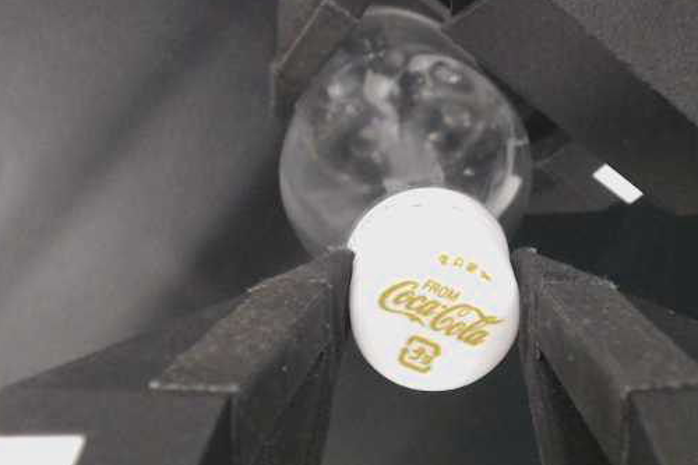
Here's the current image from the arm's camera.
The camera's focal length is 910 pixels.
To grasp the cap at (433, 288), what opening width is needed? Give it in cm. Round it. The real-world width of the cap at (433, 288) is close to 3 cm.
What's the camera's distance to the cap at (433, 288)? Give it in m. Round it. Measured from the camera, the cap at (433, 288) is 0.15 m away.
